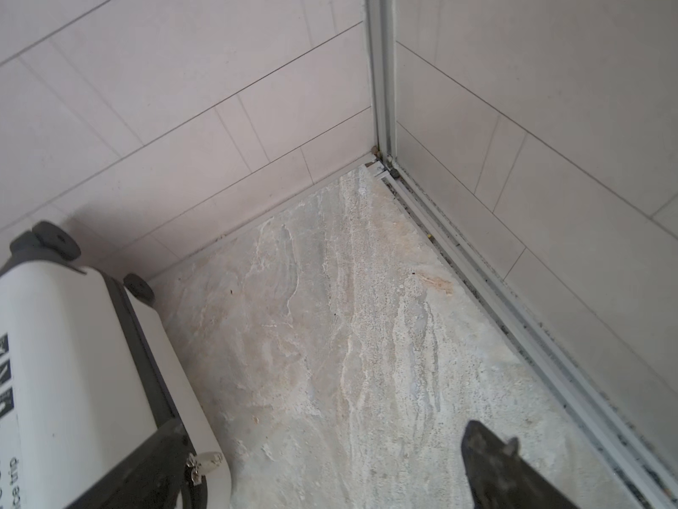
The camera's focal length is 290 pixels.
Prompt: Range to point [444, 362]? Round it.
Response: 37cm

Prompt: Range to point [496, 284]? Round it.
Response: 44cm

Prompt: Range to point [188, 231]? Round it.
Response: 51cm

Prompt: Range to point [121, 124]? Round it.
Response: 36cm

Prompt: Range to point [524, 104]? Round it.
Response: 29cm

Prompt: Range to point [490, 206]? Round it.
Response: 40cm

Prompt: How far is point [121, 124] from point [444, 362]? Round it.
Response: 51cm

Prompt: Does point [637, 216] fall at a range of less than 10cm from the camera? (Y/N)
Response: N

